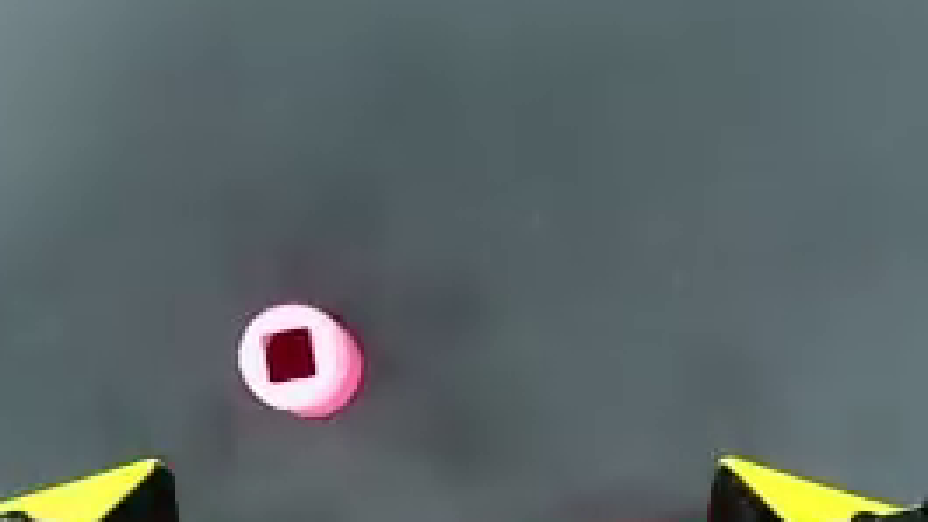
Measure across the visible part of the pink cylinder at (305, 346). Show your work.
Physical span ≈ 3.6 cm
Edges: (284, 412), (318, 309)
Span in the image = sqrt((318 - 284)^2 + (412 - 309)^2) = 108 px
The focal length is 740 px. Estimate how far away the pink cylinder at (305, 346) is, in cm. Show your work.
Depth = focal length * physical span / span in the image = 740 * 3.6 / 108 = 24.7 cm
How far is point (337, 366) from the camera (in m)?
0.235
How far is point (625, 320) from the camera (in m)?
0.295
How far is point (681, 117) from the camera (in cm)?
32.1
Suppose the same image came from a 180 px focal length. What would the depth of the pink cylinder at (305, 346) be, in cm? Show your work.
Depth = focal length * physical span / span in the image = 180 * 3.6 / 108 = 6.0 cm
